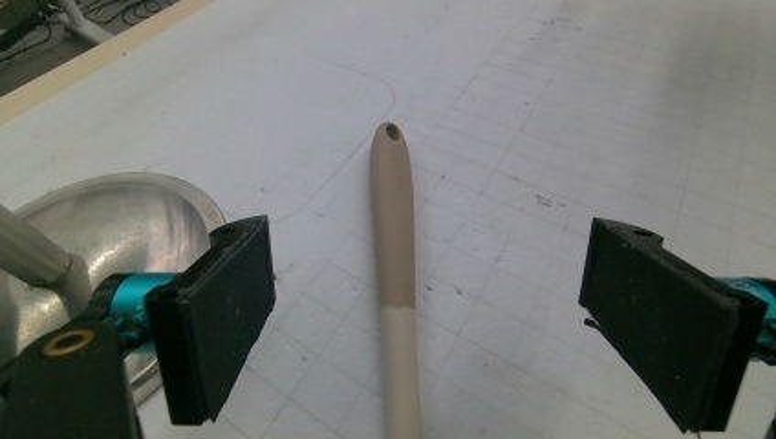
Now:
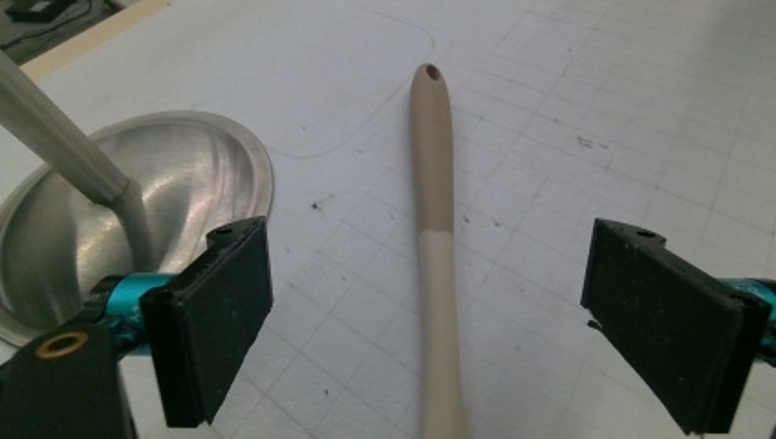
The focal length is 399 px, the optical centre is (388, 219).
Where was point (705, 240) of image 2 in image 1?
hidden
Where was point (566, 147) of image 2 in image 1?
[526, 206]
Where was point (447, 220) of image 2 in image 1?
[409, 291]
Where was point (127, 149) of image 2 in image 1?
[72, 220]
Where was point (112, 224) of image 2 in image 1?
[53, 308]
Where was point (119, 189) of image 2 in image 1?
[62, 268]
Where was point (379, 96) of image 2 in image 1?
[340, 154]
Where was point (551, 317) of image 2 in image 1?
[516, 393]
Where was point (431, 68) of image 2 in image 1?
[390, 127]
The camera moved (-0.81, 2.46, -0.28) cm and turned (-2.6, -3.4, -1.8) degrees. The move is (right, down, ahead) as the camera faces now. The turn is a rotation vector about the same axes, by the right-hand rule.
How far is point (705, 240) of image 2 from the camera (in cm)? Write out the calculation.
Match in image 1: hidden, so can't triangulate
Depth by eye ~ 17.4 cm
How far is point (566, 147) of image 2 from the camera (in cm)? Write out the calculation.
Match in image 1: (526, 206)
Lens distortion: small
With the camera's turn undone = (526, 206) rotated by (2.6, 3.4, 1.8) degrees = (554, 192)
Disparity in y = 192 - 147 = 45 px
Pixels from centre = 192 - 219 = -27 px
Depth = (focal length * move down - pixels from centre * move ahead) / disparity = (399 * 2.46 - (-27) * (-0.28)) / 45 = (981.54 - 7.56) / 45 = 973.98 / 45 = 21.6 cm
